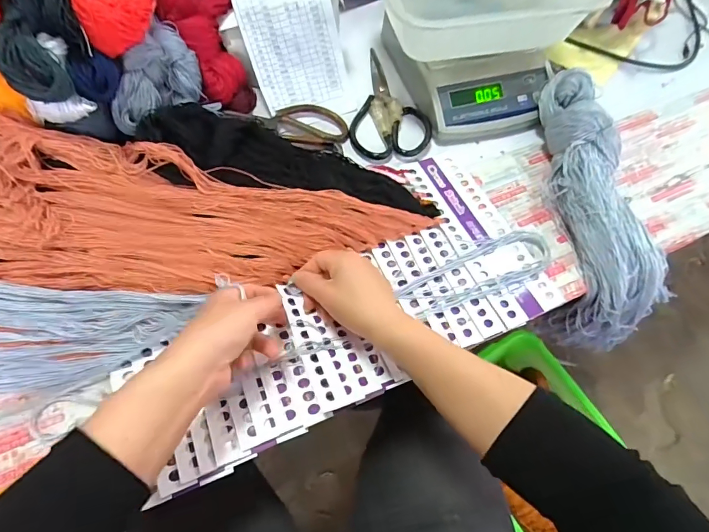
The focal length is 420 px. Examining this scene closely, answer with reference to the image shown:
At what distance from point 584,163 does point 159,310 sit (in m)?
0.511

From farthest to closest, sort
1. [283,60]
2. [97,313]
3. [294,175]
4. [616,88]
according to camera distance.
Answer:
[616,88], [283,60], [294,175], [97,313]

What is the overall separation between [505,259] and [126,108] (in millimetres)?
454

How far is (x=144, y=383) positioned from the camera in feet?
0.932

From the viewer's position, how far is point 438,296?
46.0cm

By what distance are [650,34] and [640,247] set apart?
49.2cm

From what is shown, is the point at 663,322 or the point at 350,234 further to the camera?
the point at 663,322

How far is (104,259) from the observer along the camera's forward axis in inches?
16.67

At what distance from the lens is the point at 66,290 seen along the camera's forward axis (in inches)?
16.33

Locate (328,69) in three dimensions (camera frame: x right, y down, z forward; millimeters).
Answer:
(-36, -270, 575)

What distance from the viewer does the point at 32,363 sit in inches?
16.00

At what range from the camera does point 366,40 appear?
0.674 meters

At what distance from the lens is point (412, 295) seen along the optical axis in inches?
18.11

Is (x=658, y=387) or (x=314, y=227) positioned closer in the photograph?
(x=314, y=227)

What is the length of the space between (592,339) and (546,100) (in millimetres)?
324

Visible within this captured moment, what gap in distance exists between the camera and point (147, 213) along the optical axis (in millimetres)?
438

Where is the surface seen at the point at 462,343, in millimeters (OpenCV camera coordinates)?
(113, 81, 441)

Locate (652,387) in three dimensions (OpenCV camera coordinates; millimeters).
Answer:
(800, 325, 1126)

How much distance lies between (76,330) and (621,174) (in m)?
0.686

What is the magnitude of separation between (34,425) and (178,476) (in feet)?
0.492

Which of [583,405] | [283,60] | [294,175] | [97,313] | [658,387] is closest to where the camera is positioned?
[97,313]

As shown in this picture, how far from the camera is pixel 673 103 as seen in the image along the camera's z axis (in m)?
0.643
